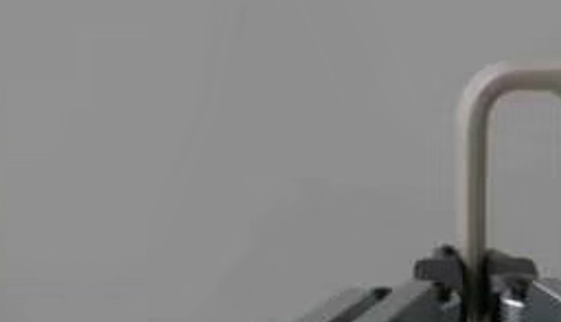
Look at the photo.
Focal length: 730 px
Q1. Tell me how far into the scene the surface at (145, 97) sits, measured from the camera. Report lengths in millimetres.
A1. About 545 mm from the camera.

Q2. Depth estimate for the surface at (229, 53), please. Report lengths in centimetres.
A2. Maybe 52.4 cm.

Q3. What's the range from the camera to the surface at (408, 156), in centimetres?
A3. 52.0 cm.

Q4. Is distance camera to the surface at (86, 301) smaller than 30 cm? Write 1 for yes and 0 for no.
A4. 0

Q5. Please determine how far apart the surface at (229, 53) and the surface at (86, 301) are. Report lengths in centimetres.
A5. Around 21.2 cm.

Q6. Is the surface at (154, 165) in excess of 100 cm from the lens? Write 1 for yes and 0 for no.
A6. 0

